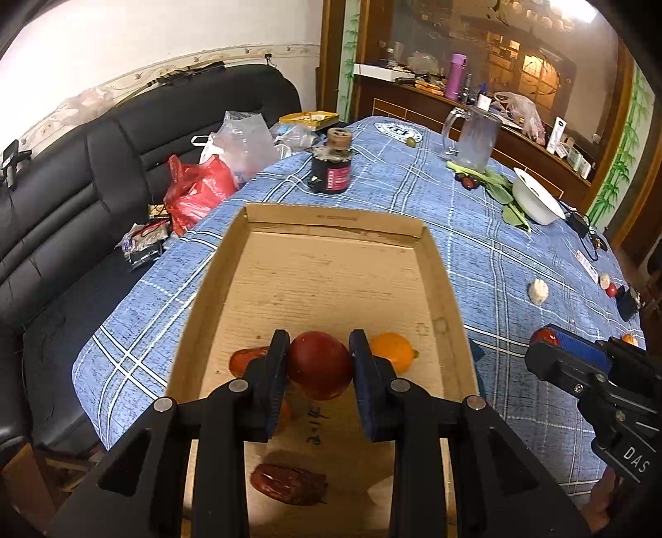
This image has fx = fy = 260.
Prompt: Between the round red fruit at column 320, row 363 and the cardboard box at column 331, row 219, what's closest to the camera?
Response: round red fruit

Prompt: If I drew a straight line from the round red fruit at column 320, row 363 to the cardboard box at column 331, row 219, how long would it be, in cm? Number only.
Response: 19.5

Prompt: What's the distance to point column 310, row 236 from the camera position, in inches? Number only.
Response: 11.2

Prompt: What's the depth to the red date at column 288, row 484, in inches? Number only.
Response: 4.3

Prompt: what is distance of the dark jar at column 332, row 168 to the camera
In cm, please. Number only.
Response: 32.1

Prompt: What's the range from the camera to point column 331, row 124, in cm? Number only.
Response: 106.0

